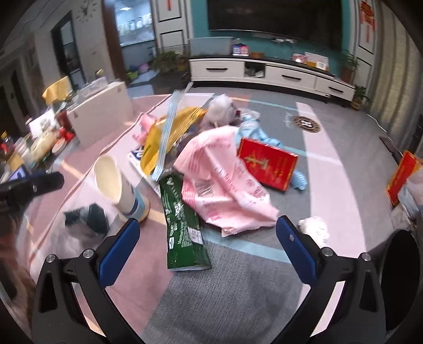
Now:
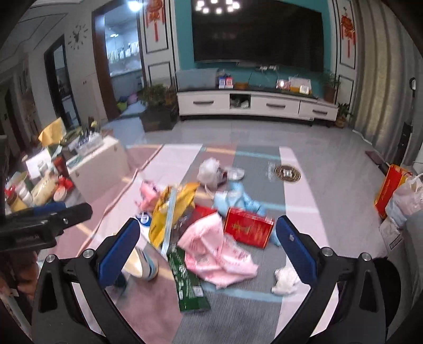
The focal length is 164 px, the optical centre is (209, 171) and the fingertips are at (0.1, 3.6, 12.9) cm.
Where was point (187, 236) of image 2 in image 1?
[187, 152]
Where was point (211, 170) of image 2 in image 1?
[222, 104]
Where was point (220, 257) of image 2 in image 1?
[230, 181]
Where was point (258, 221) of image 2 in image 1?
[279, 151]
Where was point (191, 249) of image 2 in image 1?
[191, 170]
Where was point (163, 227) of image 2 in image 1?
[158, 147]
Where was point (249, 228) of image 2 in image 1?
[267, 162]
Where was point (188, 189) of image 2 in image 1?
[195, 107]
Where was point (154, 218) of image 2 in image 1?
[149, 136]
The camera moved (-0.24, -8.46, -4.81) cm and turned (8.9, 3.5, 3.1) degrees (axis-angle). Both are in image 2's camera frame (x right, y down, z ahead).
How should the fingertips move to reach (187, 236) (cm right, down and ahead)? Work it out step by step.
Same point in image 1: (187, 152)
Lens distortion: too large to triangulate
Estimated depth: about 21.7 cm
Right of the camera: about -3.2 cm
Down from the camera: about 9.2 cm
From the fingertips = (right, down, depth) - fingertips = (-3.2, 9.2, 21.7) - (0.1, 3.6, 12.9) = (-3.3, 5.6, 8.8) cm
Would the fingertips close on that exact spot? no
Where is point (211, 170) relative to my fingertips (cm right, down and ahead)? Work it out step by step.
Same point in image 1: (222, 104)
Lens distortion: too large to triangulate
Estimated depth: about 38.1 cm
Right of the camera: about 0.4 cm
Down from the camera: about -0.4 cm
From the fingertips = (right, down, depth) - fingertips = (0.4, -0.4, 38.1) - (0.1, 3.6, 12.9) = (0.3, -4.0, 25.2) cm
Would the fingertips close on that exact spot? no
